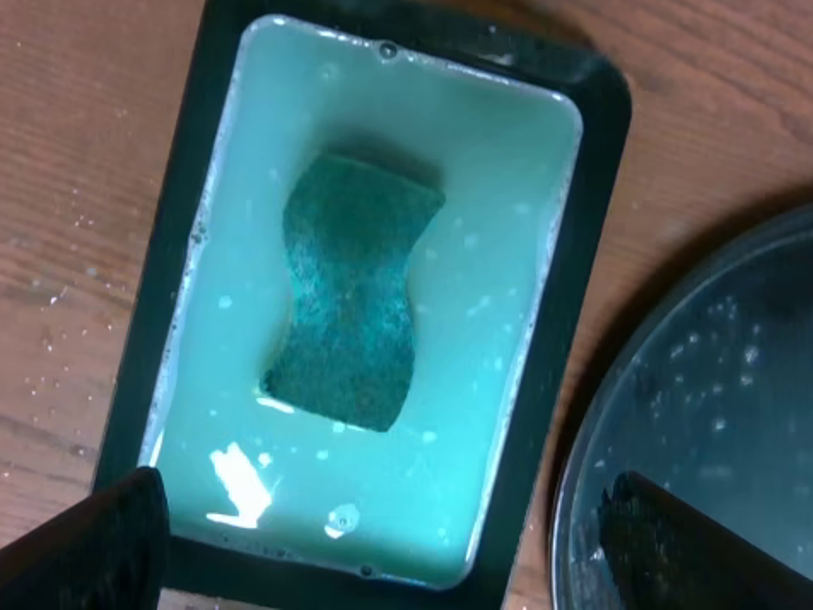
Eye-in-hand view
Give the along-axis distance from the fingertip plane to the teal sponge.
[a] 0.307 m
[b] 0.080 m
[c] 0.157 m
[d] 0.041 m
[c] 0.157 m

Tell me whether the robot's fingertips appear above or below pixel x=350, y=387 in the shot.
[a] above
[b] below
[b] below

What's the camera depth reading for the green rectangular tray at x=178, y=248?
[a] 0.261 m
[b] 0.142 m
[a] 0.261 m

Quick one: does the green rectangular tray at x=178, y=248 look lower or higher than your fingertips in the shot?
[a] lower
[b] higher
[b] higher

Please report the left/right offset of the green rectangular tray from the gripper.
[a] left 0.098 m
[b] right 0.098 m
[a] left 0.098 m

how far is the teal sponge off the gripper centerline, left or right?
Left 0.017 m

